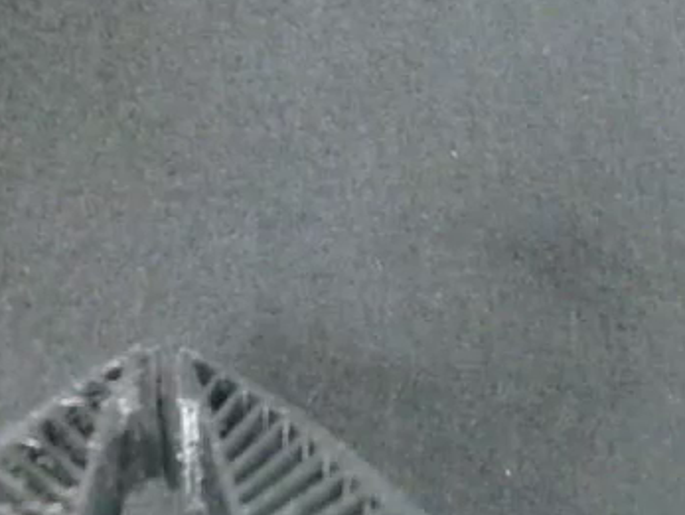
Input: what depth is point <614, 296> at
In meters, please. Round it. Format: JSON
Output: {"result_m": 0.21}
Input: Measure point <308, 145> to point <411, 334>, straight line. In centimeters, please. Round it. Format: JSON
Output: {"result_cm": 5}
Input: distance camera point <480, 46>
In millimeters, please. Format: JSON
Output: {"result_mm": 216}
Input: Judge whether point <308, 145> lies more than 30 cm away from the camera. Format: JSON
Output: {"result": false}
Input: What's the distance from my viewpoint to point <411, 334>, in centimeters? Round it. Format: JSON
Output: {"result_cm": 19}
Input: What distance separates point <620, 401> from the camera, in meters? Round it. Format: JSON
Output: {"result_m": 0.20}
